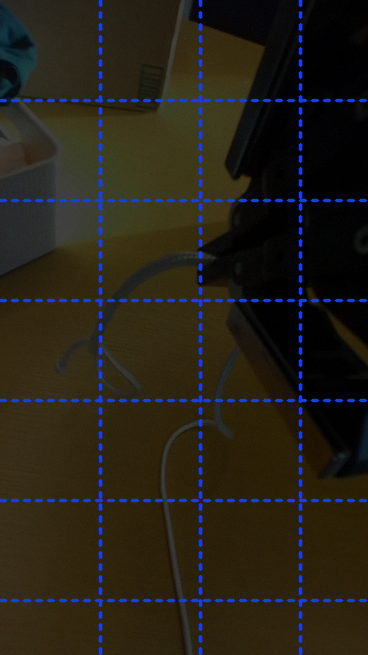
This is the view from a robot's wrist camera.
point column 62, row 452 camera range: 415 millimeters.
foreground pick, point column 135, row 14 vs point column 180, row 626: Point column 180, row 626.
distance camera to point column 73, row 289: 510 millimeters.
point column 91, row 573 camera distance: 372 millimeters.
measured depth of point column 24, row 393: 433 millimeters.
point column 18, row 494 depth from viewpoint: 387 millimeters.
